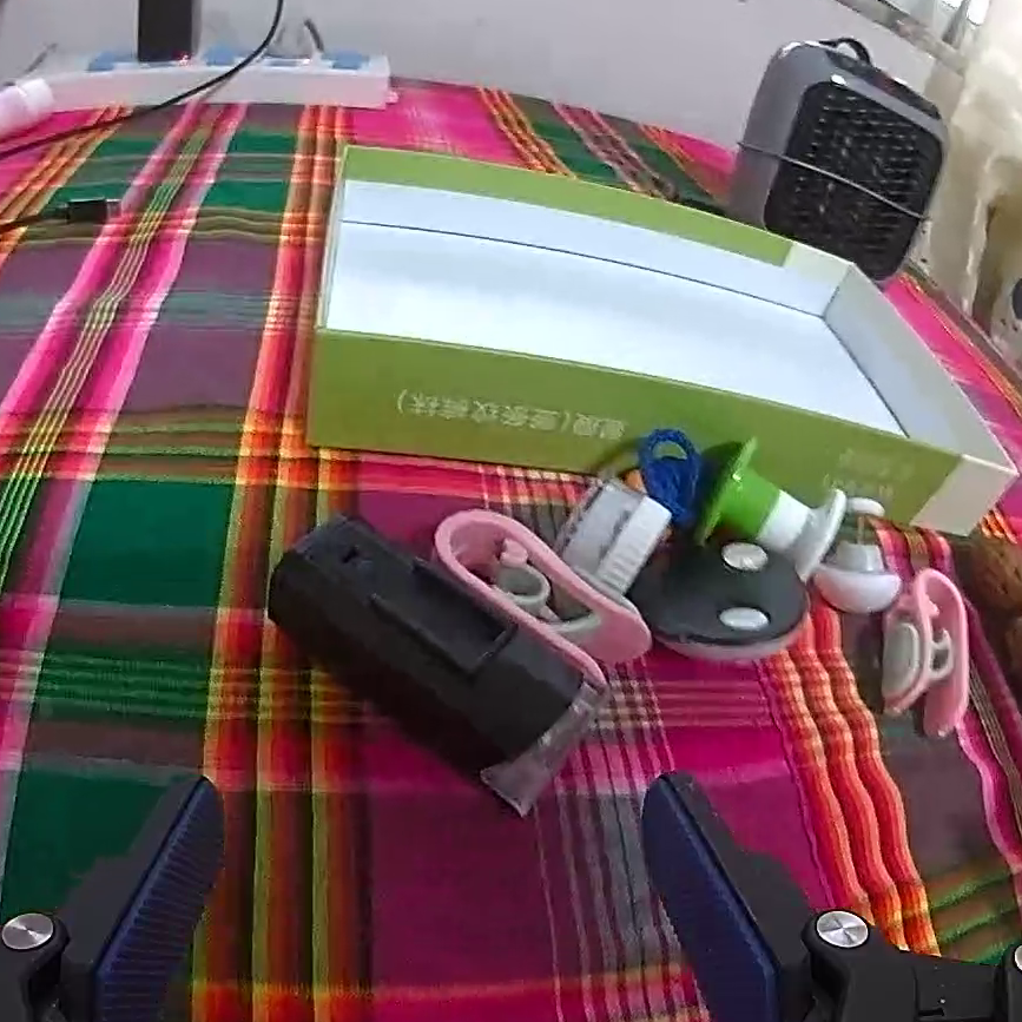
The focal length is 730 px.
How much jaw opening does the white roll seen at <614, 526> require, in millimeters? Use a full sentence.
The physical width of the white roll seen at <614, 526> comes out to 18 mm.
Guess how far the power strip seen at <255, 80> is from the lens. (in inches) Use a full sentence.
The power strip seen at <255, 80> has a depth from the camera of 14.3 in.
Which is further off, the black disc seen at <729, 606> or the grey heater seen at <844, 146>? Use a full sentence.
In terms of distance to the camera, between the black disc seen at <729, 606> and the grey heater seen at <844, 146> the larger belongs to the grey heater.
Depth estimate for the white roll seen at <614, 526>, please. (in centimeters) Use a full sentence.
The white roll seen at <614, 526> sits 15.1 cm from the camera.
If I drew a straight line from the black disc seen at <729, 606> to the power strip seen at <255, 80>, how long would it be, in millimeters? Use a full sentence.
The distance separating the black disc seen at <729, 606> and the power strip seen at <255, 80> is roughly 428 mm.
